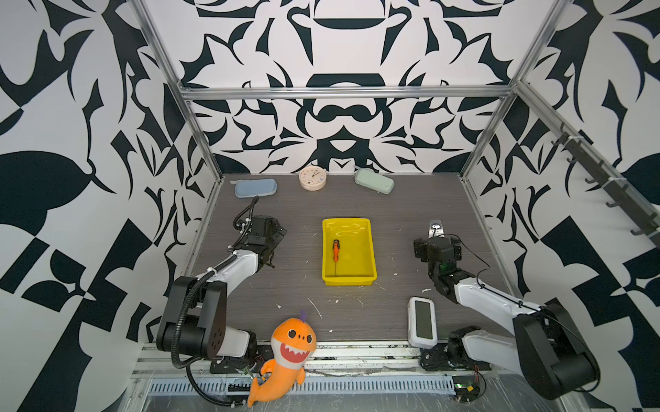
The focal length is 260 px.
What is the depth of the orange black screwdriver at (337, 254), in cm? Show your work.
Endpoints: (337, 239), (337, 270)
Real size: about 11.1 cm
Size in the image = 270 - 239 = 31 px
Distance = focal length * real size / size in the image = 260 * 11.1 / 31 = 93.1 cm
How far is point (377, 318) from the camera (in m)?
0.825
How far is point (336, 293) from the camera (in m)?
0.882
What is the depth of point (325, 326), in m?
0.819
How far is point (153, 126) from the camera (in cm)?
86.8
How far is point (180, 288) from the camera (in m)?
0.459
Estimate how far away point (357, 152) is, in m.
1.187
